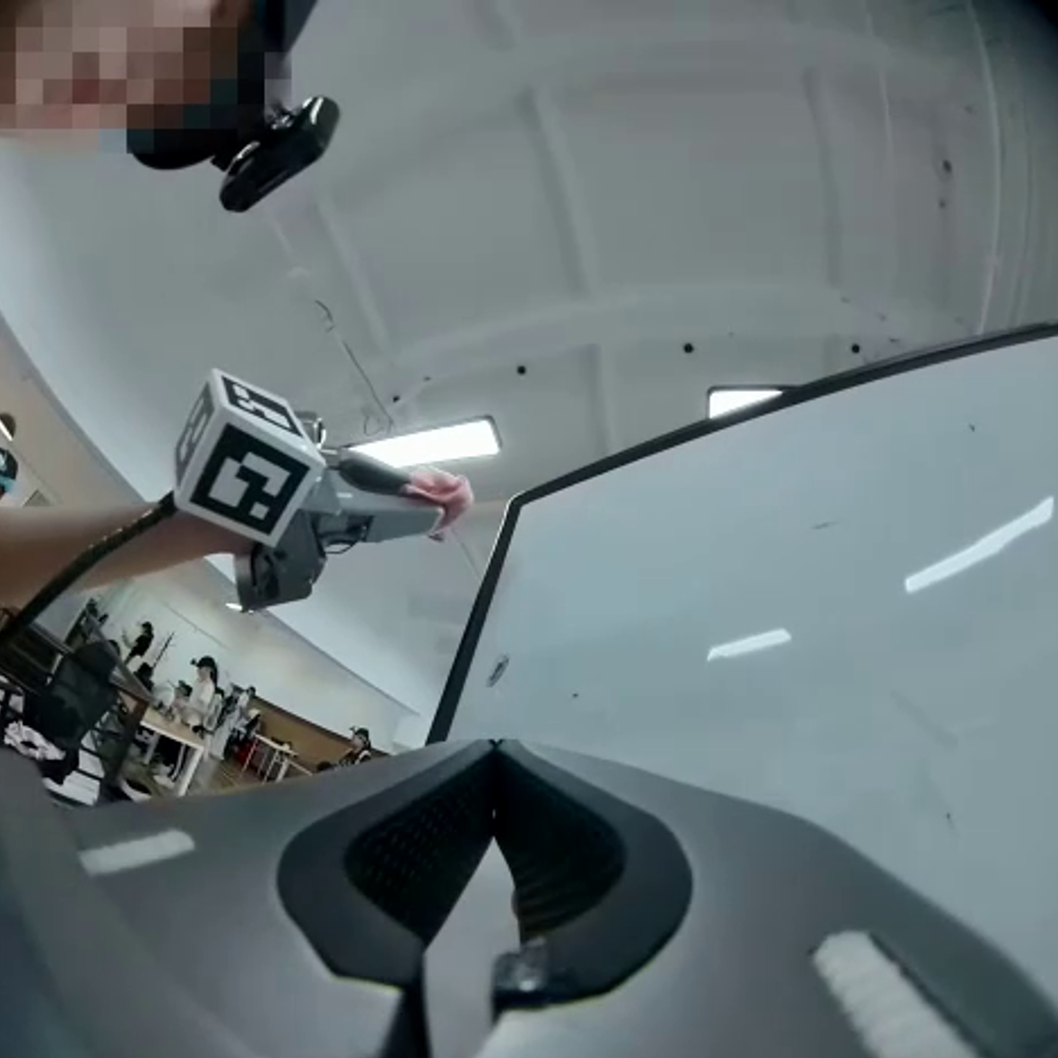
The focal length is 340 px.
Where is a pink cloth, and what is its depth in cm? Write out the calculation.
Pixel: (430, 484)
Edges: (412, 474), (459, 517)
Size in the image = sqrt((459 - 412)^2 + (517 - 474)^2) = 64 px
True size ≈ 5.3 cm
Distance = focal length * true size / size in the image = 340 * 5.3 / 64 = 28.2 cm
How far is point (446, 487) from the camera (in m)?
0.28
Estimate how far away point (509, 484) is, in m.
2.80
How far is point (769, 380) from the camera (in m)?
1.58
